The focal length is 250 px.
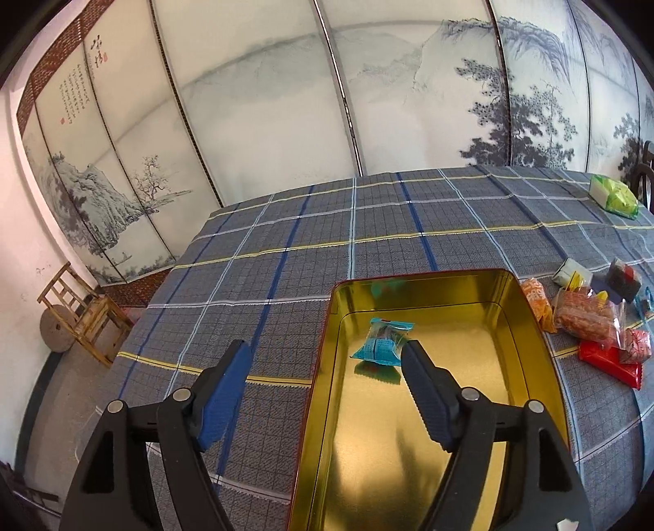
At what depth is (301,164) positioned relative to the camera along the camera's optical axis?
71.3 cm

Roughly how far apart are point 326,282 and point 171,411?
0.262 metres

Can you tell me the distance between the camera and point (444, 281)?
8.52 inches

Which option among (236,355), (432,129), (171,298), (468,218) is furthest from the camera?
(432,129)

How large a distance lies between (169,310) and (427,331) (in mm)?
380

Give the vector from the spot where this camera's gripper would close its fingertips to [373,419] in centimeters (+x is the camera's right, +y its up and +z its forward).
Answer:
(3.9, -7.9, 4.7)

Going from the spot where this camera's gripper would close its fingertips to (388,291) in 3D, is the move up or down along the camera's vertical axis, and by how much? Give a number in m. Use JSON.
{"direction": "up", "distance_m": 0.021}

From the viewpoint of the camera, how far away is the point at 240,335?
0.917 feet

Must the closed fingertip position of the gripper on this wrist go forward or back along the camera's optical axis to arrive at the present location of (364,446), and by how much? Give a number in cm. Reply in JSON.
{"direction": "forward", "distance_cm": 3.1}

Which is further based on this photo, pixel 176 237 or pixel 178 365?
pixel 176 237

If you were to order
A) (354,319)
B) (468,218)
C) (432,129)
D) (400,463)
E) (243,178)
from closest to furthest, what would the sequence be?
(400,463), (354,319), (468,218), (432,129), (243,178)

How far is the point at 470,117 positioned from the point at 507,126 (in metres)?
0.137

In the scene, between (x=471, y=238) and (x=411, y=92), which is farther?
(x=411, y=92)

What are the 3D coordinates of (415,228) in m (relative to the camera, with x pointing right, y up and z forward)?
(0.135, 0.074, 0.357)

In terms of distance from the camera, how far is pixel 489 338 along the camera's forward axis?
20.0cm

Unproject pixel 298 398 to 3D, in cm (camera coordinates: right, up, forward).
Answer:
(-2.4, -10.9, 20.8)

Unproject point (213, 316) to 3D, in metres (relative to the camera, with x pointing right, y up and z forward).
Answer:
(-0.153, -0.053, 0.318)

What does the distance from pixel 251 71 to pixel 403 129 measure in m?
0.470

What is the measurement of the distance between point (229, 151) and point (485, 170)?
2.427 feet

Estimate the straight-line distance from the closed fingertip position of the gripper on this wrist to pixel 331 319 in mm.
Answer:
83

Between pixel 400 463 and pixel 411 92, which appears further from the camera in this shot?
pixel 411 92

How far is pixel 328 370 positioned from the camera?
19.5 cm

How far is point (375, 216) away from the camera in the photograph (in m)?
0.411

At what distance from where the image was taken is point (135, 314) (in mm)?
1416

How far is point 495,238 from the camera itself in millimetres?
300

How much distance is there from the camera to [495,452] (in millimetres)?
125

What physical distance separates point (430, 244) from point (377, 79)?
1.721 feet
